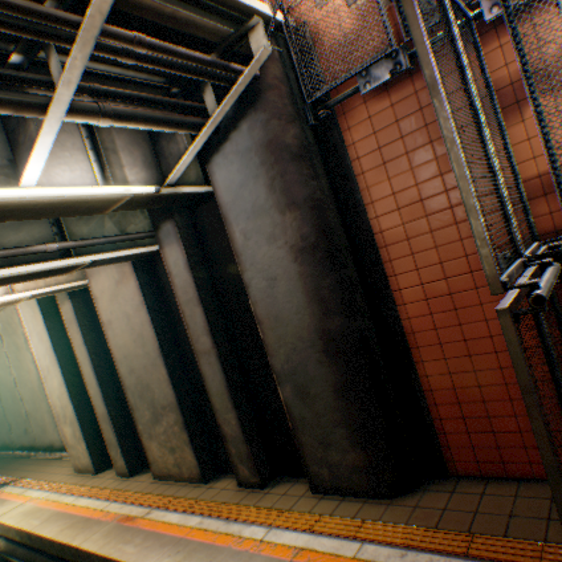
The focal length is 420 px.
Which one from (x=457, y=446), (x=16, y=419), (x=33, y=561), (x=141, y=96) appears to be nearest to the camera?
(x=141, y=96)

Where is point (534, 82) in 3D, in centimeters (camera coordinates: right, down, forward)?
(241, -187, 405)

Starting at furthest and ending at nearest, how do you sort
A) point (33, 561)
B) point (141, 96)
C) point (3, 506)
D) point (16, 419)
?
point (16, 419) > point (3, 506) > point (33, 561) > point (141, 96)

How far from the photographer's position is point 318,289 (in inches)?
207

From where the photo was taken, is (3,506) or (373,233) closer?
(373,233)

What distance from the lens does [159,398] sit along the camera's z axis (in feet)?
25.6

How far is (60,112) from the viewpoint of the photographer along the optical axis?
3.79m

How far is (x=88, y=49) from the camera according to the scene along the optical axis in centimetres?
341

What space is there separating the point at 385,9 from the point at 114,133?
3505 millimetres

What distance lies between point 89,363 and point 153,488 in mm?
2946

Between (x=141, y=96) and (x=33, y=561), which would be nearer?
(x=141, y=96)

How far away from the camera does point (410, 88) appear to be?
15.5 feet

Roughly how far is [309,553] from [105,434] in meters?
6.23

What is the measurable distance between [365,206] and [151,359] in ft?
15.7

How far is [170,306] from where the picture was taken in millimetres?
7656

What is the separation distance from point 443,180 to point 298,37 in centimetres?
241

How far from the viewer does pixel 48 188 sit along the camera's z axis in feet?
14.5

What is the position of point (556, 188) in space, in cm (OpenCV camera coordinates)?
(251, -83, 386)

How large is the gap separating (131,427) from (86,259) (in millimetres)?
4764

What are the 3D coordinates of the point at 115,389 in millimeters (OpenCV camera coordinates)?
(-3603, 2374, 9246)

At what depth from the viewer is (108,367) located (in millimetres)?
9230

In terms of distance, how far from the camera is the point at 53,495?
9.48m

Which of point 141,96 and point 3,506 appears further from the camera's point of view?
point 3,506
